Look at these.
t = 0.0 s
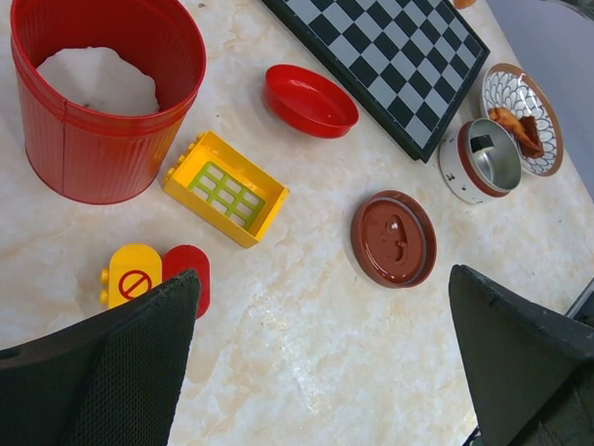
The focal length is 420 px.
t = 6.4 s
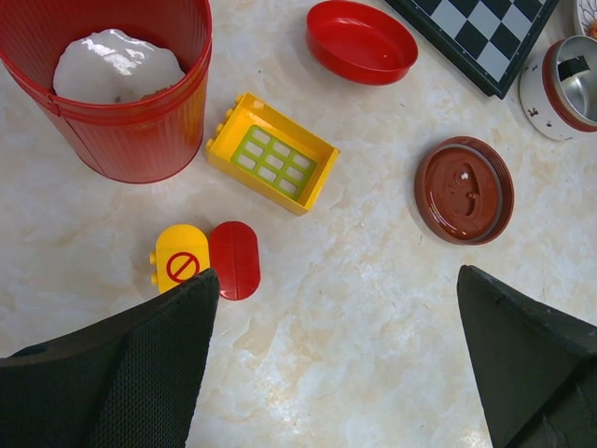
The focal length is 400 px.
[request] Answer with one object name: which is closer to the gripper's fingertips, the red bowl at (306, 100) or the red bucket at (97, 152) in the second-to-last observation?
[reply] The red bucket.
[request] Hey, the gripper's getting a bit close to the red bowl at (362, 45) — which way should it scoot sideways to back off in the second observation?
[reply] Left.
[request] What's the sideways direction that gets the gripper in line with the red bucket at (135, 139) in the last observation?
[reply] Left.
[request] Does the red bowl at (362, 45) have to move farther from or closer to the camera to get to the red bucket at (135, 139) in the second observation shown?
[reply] Closer.
